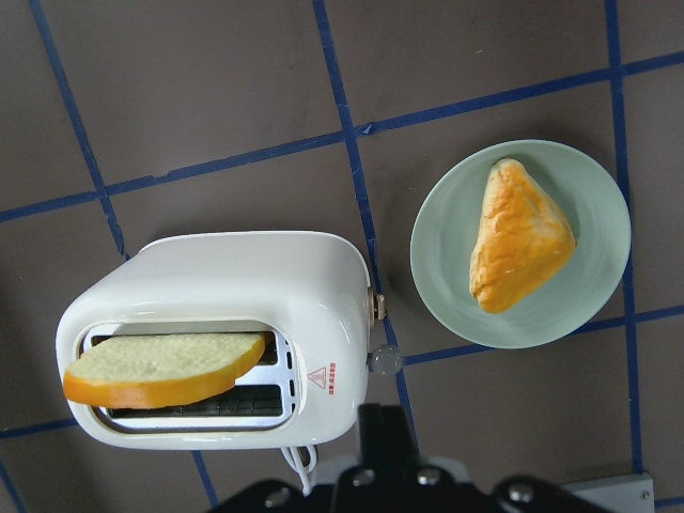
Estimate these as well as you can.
In terms of distance from the camera, does the point at [379, 465] exceed the point at [154, 141]?
no
Report the depth value at the point at [347, 49]. Use meters.
roughly 0.430 meters
Order the point at [47, 493] and the point at [627, 84] by distance to the camera: which is closest?
the point at [627, 84]
The point at [47, 493] and the point at [347, 49]: distance, in meters?
roughly 0.616 meters
The point at [129, 18] is how far from the camera, in meters?
roughly 0.428 meters
